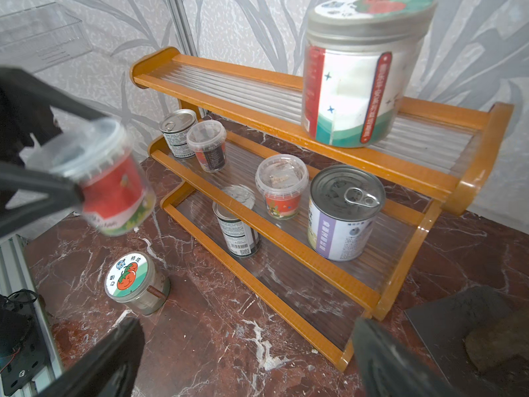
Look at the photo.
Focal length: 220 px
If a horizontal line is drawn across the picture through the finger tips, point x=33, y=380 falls below it.
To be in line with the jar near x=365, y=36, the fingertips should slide 7.3cm to the right.
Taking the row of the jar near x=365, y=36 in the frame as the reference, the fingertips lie below it.
